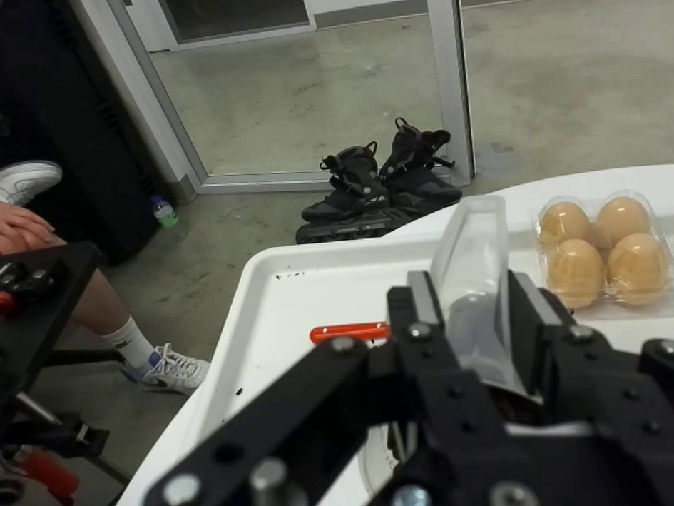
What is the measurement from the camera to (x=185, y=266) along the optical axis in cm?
194.2

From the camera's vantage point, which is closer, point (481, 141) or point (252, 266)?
point (252, 266)

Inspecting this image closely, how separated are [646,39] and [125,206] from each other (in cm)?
233.4

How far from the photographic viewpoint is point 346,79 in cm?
266.4

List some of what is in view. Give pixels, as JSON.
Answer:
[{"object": "handle", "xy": [351, 330]}]

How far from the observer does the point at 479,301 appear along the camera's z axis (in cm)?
16.4

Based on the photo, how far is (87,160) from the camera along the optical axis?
1.748 metres

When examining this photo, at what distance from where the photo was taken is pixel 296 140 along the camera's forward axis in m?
2.362

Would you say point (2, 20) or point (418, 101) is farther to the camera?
point (418, 101)

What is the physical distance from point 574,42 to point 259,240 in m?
1.788

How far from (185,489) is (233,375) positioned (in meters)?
0.407

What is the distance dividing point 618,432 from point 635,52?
2.659 metres

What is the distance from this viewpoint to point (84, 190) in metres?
1.729

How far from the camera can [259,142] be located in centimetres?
243.9

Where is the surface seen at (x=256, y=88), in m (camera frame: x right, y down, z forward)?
(-0.434, -0.894, 2.869)

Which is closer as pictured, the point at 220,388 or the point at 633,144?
the point at 220,388

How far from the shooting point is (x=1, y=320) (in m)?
0.514

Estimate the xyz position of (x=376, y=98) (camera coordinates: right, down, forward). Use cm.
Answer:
(18.6, -72.6, 244.5)
